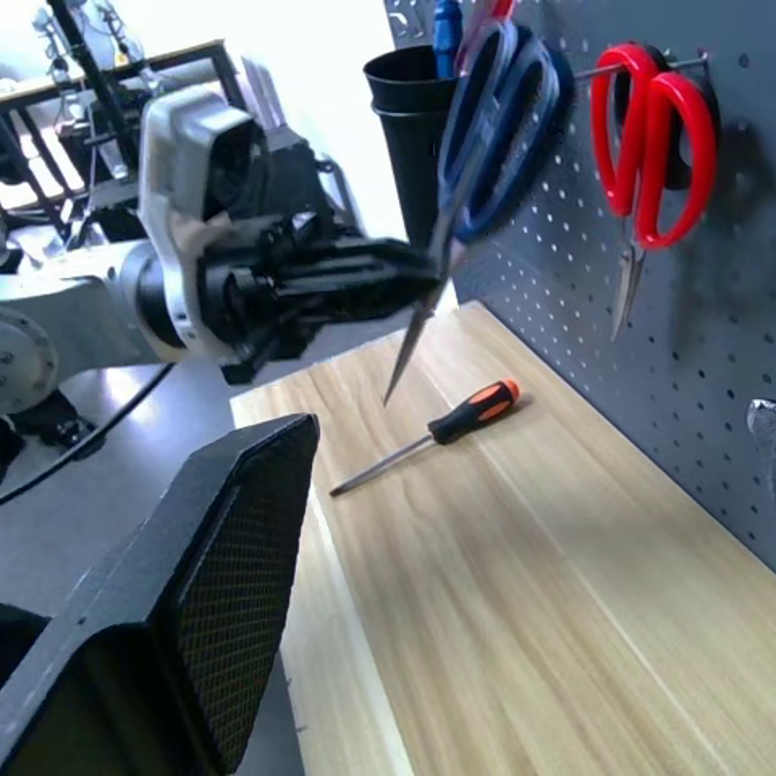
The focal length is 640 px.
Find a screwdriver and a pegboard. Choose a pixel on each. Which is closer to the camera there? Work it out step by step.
Screwdriver: pixel (498, 396), depth ≈ 54.8 cm
Pegboard: pixel (747, 311), depth ≈ 30.4 cm
Depths: 30.4 < 54.8
Closer to the camera: pegboard
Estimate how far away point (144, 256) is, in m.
0.309
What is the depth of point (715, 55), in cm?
25.5
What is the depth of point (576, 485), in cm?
46.3
